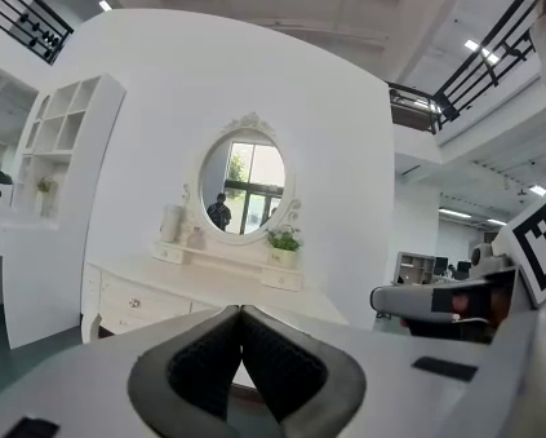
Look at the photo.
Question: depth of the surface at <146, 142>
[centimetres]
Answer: 105.1 centimetres

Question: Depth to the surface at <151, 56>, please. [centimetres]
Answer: 111.8 centimetres

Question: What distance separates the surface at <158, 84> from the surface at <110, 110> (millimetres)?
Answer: 414 millimetres

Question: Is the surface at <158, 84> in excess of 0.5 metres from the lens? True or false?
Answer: true

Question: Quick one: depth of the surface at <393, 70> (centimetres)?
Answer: 345.4 centimetres

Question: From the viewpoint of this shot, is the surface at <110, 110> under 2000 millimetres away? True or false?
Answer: true

